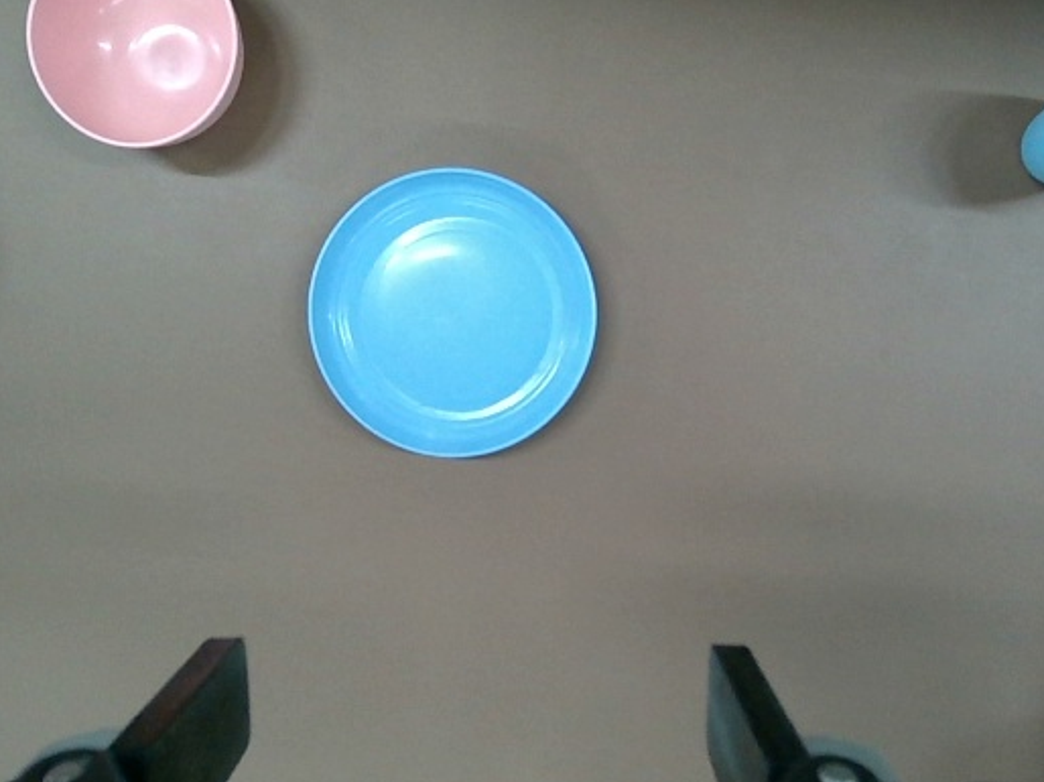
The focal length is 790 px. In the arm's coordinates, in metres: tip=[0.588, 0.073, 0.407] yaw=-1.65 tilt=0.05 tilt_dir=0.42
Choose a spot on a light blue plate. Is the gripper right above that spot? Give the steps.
Light blue plate: at (453, 311)
Spot straight below the gripper: (530, 421)
Error right in the image ≈ -0.054 m
Error up in the image ≈ 0.078 m
Image right, in the arm's axes = (cos(yaw), sin(yaw)) = (cos(-1.65), sin(-1.65)) = (-0.079, -0.997)
Image up, in the arm's axes = (-sin(yaw), cos(yaw)) = (0.997, -0.079)
Move = error right * image right + error up * image up = -0.054 * (-0.079, -0.997) + 0.078 * (0.997, -0.079) = (0.082, 0.048) m
Target = tip + move = (0.588, 0.073) + (0.082, 0.048) = (0.670, 0.121) m
Distance to move = sqrt(0.082^2 + 0.048^2) = 0.095 m
Lined up (within 0.02 m)? 0.095 >= 0.02, so no
